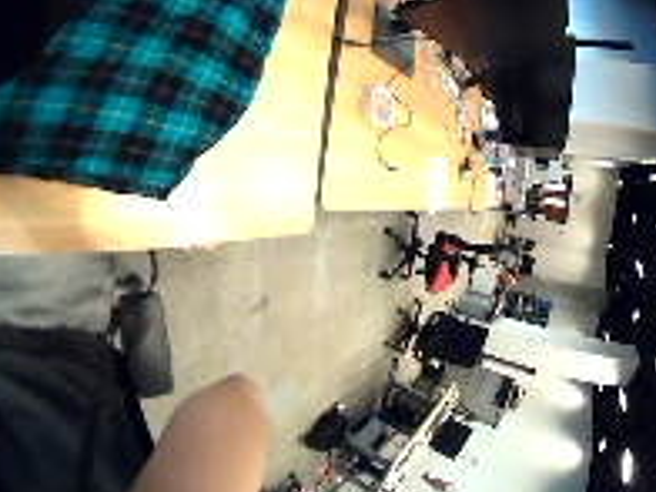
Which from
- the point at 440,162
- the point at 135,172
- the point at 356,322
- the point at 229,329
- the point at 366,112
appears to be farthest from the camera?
the point at 356,322

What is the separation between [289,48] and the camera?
1.197 ft

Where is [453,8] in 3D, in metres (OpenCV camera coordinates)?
(0.229, -0.423, 0.309)

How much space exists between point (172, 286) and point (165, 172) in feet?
3.449

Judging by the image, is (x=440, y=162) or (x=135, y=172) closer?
(x=135, y=172)

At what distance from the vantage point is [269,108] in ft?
1.263

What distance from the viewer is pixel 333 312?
206.8cm

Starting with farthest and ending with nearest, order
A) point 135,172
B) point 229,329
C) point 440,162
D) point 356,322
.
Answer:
point 356,322, point 229,329, point 440,162, point 135,172

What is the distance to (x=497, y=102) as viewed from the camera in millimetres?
1042

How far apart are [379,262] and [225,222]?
81.55 inches

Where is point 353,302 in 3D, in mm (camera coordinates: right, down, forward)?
(212, 496, 2230)

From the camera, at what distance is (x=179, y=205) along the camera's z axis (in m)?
0.341

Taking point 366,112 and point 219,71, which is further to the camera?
point 366,112

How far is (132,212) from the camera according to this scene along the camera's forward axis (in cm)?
30.0

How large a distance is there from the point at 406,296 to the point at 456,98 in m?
2.384

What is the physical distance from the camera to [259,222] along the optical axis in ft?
1.440

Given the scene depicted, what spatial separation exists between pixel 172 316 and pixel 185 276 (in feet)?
0.738

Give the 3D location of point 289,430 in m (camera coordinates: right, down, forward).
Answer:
(-0.356, 1.690, 2.106)

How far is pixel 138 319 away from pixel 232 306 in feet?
3.397

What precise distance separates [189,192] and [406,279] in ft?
8.604

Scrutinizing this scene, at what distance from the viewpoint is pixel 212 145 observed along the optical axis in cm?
33.0

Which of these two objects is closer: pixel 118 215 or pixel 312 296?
pixel 118 215

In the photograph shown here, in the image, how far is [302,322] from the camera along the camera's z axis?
1.855 meters
